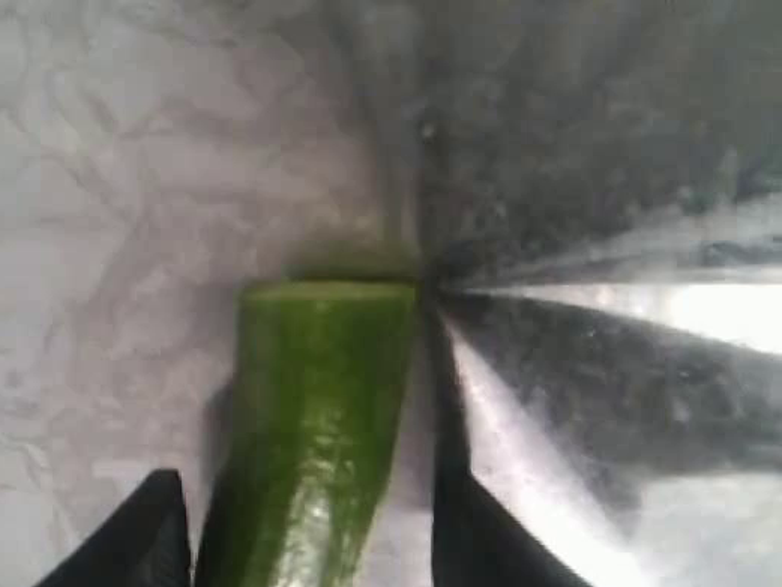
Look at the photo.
The distance separating the green vegetable seen at x=305, y=452 from the fingertips is 1 inch.
